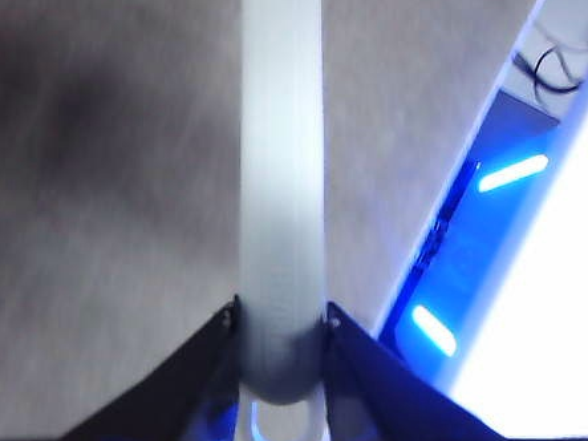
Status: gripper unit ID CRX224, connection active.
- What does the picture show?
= A blurry close-up shows a long pale object between dark gripper parts, with a blue-lit area to the right.
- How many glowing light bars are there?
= Two light bars
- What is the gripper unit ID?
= The gripper unit ID is CRX224.
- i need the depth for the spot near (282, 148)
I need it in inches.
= 4.4
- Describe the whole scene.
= A long, pale, rounded object runs down the middle of the view, with dark gripper parts on either side of its lower end. Behind it is a blurry grey-brown surface. On the right, a white-edged area glows bright blue, with dark wires near the top corner.
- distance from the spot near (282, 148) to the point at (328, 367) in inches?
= 1.7
